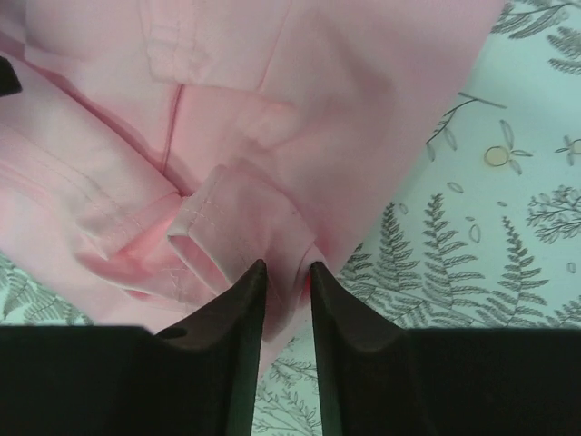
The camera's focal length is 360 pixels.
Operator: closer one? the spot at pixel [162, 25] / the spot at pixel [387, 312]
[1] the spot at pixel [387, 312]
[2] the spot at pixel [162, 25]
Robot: 2
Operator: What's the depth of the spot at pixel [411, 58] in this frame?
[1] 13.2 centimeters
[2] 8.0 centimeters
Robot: 1
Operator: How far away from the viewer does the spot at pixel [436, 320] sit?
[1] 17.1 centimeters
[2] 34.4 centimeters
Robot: 1
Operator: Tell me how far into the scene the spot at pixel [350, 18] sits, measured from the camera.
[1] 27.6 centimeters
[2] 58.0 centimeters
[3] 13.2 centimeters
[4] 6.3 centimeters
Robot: 3
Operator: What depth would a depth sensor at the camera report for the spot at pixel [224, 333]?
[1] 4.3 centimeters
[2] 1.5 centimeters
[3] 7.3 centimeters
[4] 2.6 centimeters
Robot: 3
